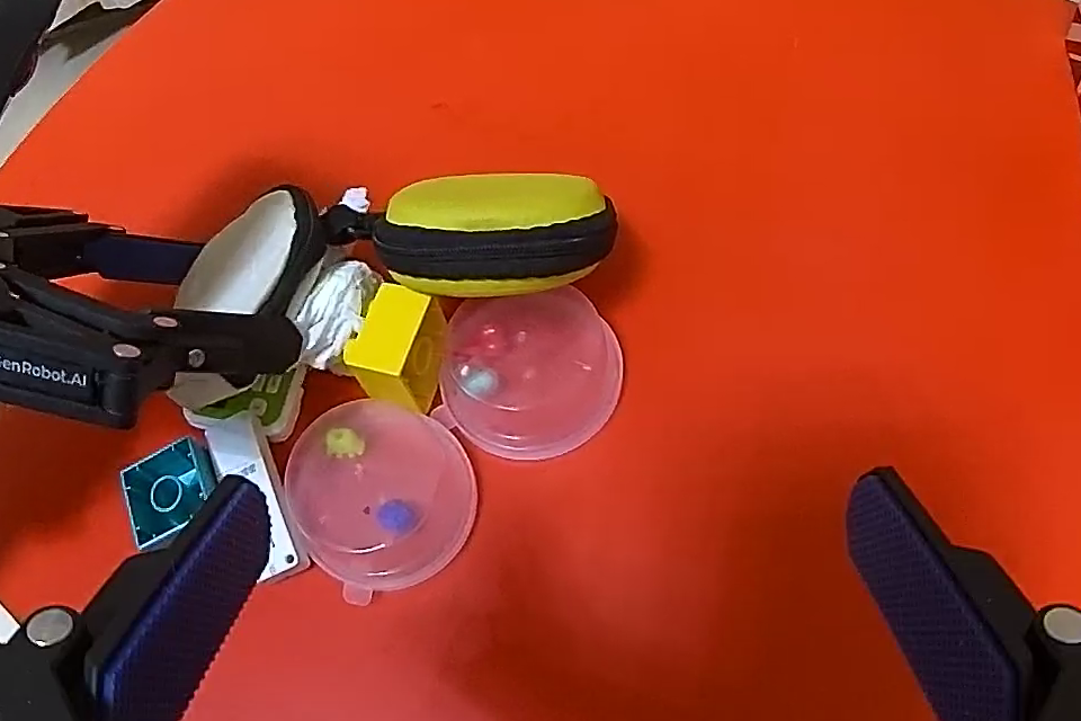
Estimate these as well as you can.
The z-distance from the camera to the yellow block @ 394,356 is 8.1 inches.
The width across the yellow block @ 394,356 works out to 1.1 inches.
